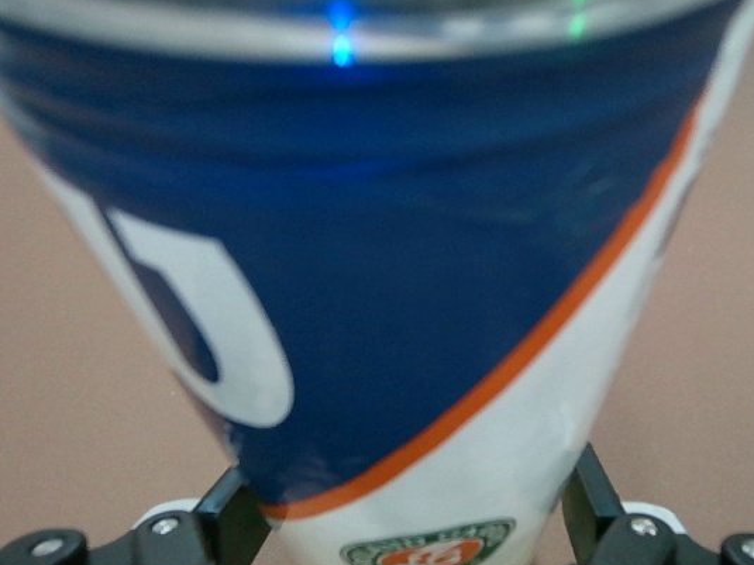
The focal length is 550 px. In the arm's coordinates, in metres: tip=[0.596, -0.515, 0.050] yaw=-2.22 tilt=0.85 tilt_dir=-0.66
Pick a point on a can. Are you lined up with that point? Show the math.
Can: at (377, 166)
Where the gripper would land if lowered vertically: (421, 477)
Error right in the image: about -0.005 m
Error up in the image: about 0.018 m
Image right, in the arm's axes = (cos(yaw), sin(yaw)) = (cos(-2.22), sin(-2.22)) = (-0.605, -0.797)
Image up, in the arm's axes = (-sin(yaw), cos(yaw)) = (0.797, -0.605)
Move = error right * image right + error up * image up = -0.005 * (-0.605, -0.797) + 0.018 * (0.797, -0.605) = (0.017, -0.007) m
New position = tip + move = (0.596, -0.515) + (0.017, -0.007) = (0.613, -0.522) m
Distance to move = sqrt(0.017^2 + (-0.007)^2) = 0.018 m
Lined up (within 0.02 m)? 0.018 < 0.02, so yes
